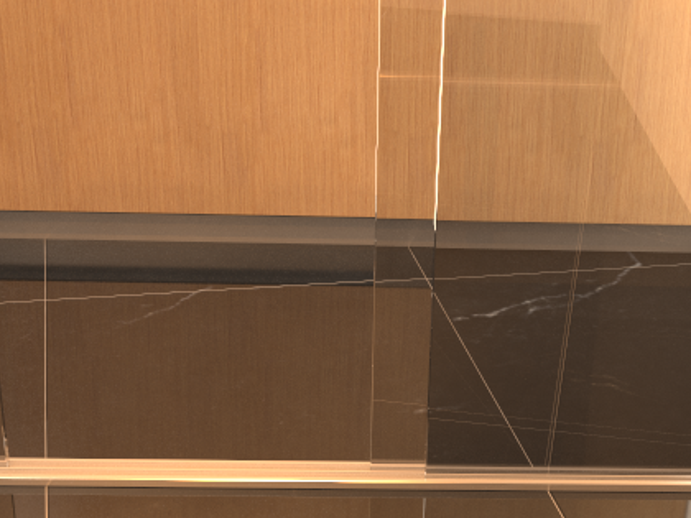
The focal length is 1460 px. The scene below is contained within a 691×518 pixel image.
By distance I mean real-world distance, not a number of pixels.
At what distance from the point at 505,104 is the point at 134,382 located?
3.93ft

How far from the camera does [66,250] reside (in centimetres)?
408

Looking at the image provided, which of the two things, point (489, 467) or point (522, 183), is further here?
point (489, 467)

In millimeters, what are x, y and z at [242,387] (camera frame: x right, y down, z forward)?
(-235, 295, 3350)

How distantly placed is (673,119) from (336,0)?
1.39m

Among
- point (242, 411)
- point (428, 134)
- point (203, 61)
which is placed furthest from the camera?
point (203, 61)

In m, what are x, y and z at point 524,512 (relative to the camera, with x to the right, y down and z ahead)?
(0.36, 0.51, 2.87)

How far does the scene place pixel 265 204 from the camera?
4.05m

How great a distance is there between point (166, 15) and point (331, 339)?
0.96 metres

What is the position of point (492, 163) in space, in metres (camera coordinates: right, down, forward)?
(0.27, -0.17, 2.69)

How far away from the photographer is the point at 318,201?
4047mm

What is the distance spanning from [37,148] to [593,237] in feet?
5.95

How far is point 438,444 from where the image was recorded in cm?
292

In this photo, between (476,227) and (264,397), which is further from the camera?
(264,397)

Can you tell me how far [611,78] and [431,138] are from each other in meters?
0.34

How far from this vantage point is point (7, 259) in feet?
13.2

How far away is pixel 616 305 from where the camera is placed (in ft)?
9.17

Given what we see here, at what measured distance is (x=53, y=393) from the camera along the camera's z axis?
10.9ft

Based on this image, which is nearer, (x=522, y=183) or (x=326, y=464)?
(x=522, y=183)

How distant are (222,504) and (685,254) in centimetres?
103

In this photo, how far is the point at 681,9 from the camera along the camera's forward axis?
258 centimetres

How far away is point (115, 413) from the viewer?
323 cm

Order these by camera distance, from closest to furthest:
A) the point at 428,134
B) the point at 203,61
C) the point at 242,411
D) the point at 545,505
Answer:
the point at 428,134, the point at 545,505, the point at 242,411, the point at 203,61
